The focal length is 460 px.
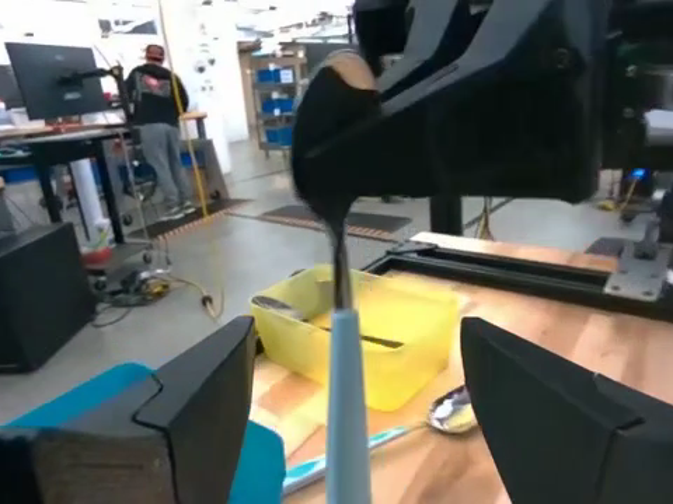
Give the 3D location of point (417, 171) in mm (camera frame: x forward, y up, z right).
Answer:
(126, 22, 22)

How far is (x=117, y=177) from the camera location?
335.1cm

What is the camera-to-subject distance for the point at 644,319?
1.647ft

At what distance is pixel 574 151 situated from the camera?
12.3cm

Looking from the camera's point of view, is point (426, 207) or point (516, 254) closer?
point (516, 254)

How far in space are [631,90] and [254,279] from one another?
2903mm

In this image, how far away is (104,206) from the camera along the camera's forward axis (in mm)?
3445

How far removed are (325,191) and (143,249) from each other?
11.706ft

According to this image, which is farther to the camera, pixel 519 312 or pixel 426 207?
pixel 426 207

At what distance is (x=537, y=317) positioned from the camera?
526 millimetres

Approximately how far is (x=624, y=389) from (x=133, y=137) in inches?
137.51

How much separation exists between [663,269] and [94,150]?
331.7cm

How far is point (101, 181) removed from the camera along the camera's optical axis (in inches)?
127.41

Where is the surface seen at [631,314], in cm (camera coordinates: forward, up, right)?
(51.3, -6.9, 32.7)

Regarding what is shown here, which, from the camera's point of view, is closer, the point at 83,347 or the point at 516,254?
the point at 516,254

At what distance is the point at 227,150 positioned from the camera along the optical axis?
5.530m

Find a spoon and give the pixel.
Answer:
(347, 406)

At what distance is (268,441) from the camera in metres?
0.277
